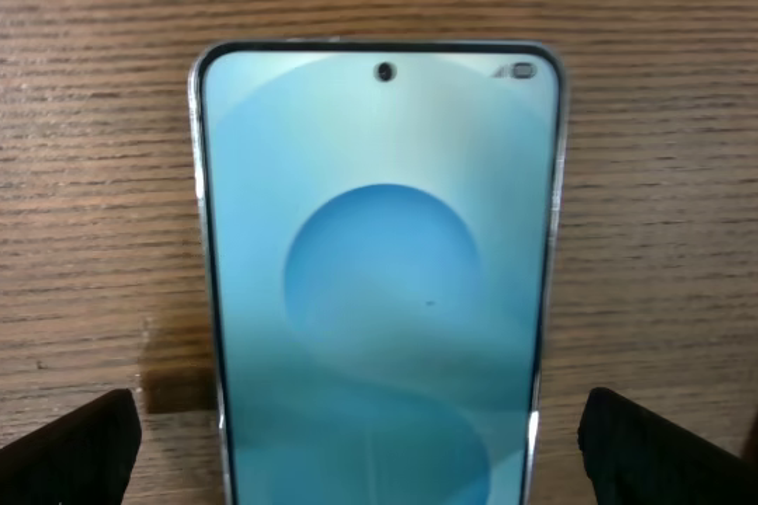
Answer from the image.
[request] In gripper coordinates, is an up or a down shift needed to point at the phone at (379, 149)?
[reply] up
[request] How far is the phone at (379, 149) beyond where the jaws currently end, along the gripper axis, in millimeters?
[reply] 16 mm
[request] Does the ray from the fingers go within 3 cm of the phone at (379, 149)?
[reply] no
